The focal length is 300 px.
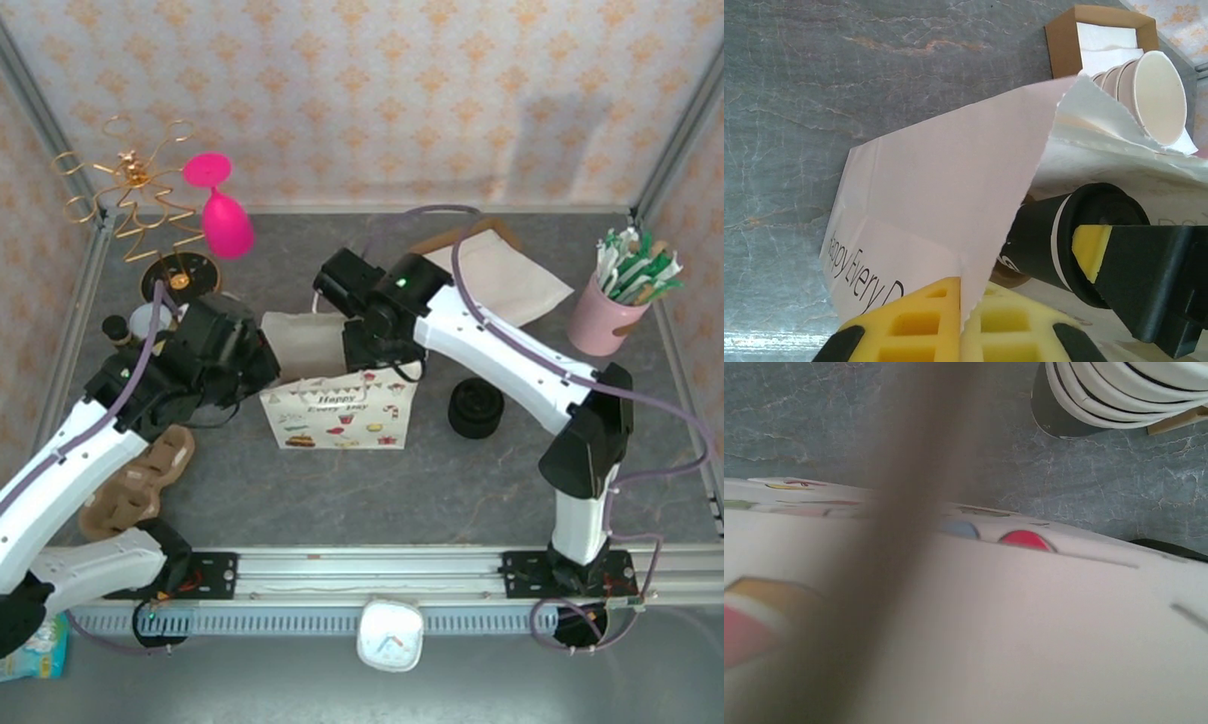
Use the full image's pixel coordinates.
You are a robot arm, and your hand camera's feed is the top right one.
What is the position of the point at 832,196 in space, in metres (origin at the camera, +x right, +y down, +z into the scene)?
(-0.128, 0.015, 0.293)

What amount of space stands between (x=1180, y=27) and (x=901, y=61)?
2.156 ft

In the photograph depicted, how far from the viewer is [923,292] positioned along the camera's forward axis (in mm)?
78

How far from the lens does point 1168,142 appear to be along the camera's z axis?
277 mm

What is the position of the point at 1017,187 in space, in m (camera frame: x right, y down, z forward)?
(0.015, 0.001, 0.078)

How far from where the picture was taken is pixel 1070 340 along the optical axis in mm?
56

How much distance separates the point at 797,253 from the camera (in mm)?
276

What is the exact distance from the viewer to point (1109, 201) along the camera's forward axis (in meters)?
0.199

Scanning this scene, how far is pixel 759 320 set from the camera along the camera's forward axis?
259 mm

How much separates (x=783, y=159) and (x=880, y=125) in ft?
0.321

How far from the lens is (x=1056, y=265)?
0.198 metres

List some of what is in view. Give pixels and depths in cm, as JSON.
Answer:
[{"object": "takeout coffee", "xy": [1042, 241], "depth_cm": 21.1}]

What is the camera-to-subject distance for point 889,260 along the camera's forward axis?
0.443 feet

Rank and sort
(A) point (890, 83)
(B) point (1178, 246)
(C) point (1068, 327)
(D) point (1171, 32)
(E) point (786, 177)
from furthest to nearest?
(D) point (1171, 32) → (A) point (890, 83) → (E) point (786, 177) → (B) point (1178, 246) → (C) point (1068, 327)

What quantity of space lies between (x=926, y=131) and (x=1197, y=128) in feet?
2.822

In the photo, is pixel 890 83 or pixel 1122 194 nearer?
pixel 1122 194

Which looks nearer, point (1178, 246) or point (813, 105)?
point (1178, 246)

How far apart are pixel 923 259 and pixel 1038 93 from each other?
7.0 cm
